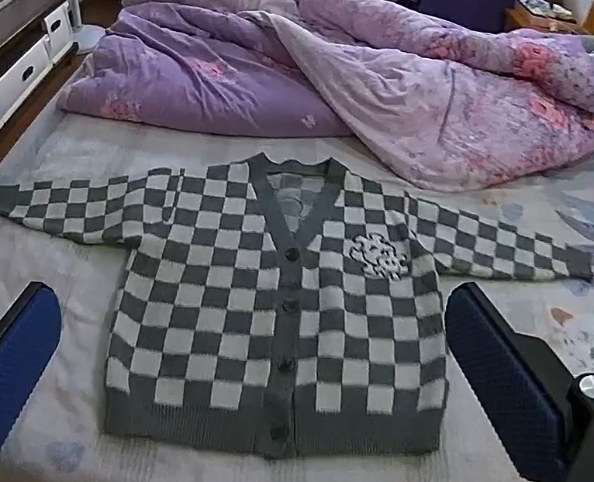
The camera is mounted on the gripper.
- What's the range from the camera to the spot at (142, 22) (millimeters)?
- Around 1367 millimeters
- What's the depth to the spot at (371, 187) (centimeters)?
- Around 107.2 centimeters
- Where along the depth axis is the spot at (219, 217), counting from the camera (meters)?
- Around 0.966 meters
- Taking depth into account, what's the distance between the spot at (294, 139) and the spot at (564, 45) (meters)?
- Around 0.797 meters
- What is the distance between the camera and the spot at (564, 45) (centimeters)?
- Around 107.9 centimeters
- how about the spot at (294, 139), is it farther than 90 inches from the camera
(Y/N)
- N
